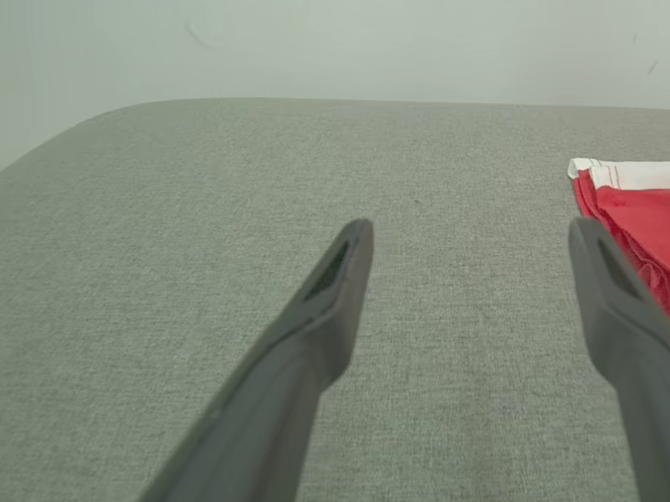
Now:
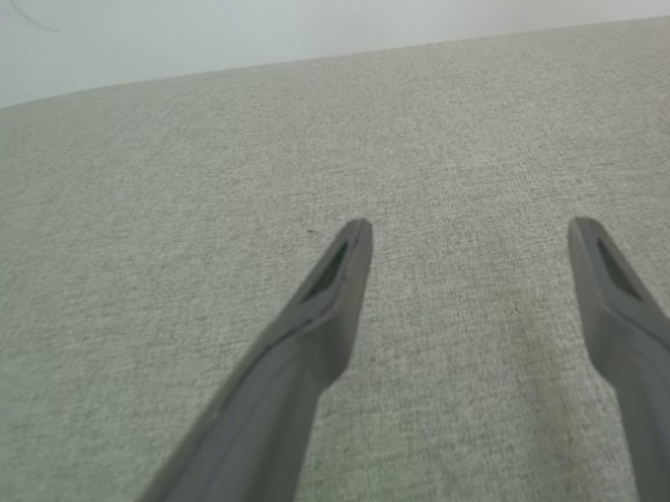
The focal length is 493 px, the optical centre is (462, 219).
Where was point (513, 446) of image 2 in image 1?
[520, 312]
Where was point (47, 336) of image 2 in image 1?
[265, 230]
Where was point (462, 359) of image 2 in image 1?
[498, 273]
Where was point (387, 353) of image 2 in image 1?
[458, 264]
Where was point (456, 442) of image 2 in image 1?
[491, 306]
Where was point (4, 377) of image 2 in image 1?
[243, 246]
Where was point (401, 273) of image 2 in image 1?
[468, 230]
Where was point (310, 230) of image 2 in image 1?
[416, 201]
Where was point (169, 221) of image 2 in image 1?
[329, 184]
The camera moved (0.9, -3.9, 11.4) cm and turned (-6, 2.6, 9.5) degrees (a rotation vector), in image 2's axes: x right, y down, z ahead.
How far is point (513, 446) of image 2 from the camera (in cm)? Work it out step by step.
Match in image 1: (520, 312)
Lens distortion: small
Corrected for the turn = (520, 312) rotated by (6, -2.6, -9.5) degrees = (507, 251)
Shift in y = 251 - 446 = -195 px
Pixels from centre = 251 - 219 = 32 px
Depth = (focal length · move down - pixels from centre · move ahead) / shift = (493 · (-3.9) - 32 · 11.4) / (-195) = (-1922.7 - 364.8) / (-195) = -2287.5 / (-195) = 11.7 cm
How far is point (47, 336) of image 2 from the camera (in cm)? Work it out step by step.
Match in image 1: (265, 230)
Lens distortion: too large to triangulate
Estimated depth ≈ 14.5 cm
